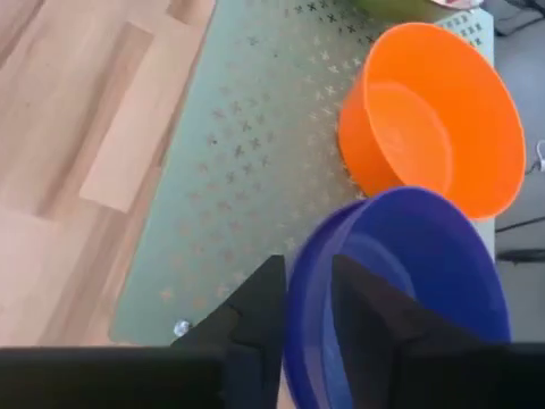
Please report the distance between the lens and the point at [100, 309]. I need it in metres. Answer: Approx. 0.289 metres.
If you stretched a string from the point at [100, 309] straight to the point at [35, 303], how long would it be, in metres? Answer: Approx. 0.045 metres.
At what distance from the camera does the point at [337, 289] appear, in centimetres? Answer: Approx. 9.7 centimetres.
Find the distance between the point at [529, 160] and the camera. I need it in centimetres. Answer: Approx. 194.5 centimetres.
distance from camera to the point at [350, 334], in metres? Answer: Approx. 0.087 metres.
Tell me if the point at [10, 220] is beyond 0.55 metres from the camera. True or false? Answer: False.
